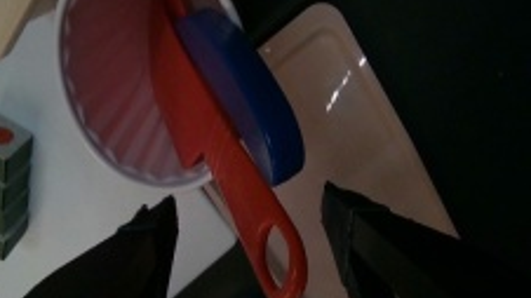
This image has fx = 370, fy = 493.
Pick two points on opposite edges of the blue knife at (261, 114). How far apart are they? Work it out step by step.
Actual size ~ 8.6 cm
Edge pixels: (198, 13), (297, 172)
Size in the image = sqrt((297 - 198)**2 + (172 - 13)**2) = 187 px
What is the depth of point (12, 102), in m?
0.32
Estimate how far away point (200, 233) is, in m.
0.34
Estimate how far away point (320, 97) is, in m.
0.28
